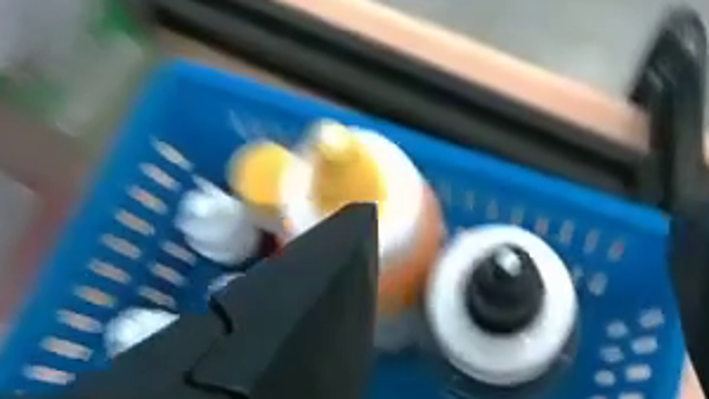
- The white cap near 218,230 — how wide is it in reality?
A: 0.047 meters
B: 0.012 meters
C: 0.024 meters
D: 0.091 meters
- C
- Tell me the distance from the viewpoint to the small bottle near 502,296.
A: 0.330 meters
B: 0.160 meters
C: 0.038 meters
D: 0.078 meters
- B
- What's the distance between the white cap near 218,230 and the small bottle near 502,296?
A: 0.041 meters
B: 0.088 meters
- B
